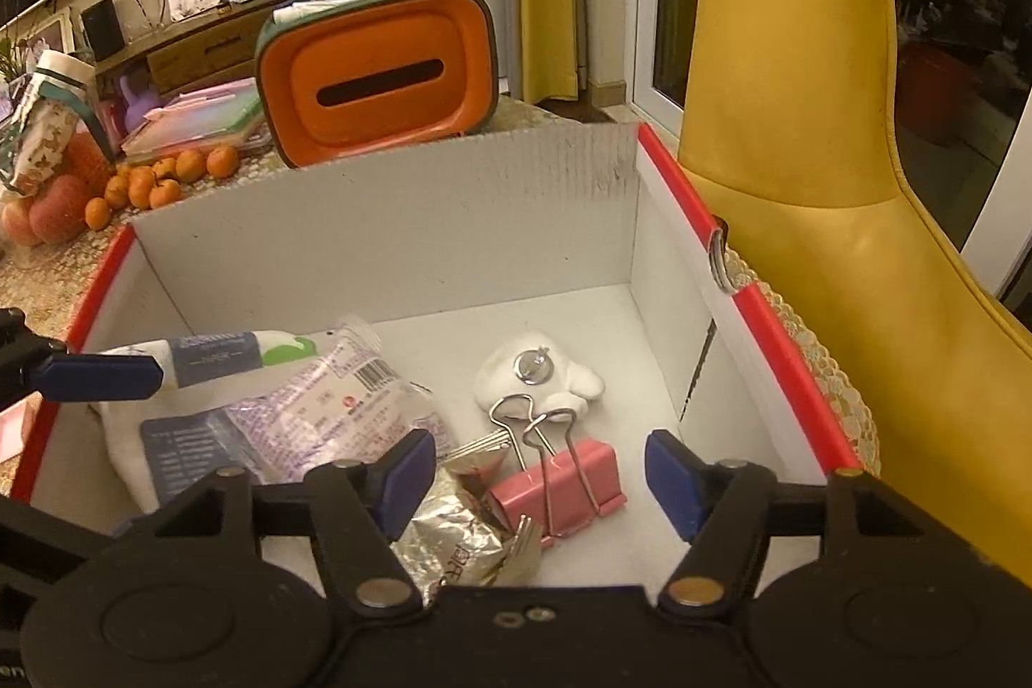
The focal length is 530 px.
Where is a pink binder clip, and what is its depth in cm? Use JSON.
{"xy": [561, 489], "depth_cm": 19.8}
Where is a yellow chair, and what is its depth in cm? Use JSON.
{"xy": [839, 187], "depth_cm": 31.8}
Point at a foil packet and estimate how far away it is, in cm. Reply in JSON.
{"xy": [451, 542], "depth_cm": 16.7}
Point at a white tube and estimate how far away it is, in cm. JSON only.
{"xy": [234, 354], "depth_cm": 20.8}
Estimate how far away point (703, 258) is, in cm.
18.5
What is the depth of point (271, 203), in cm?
22.8
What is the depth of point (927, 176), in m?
1.418
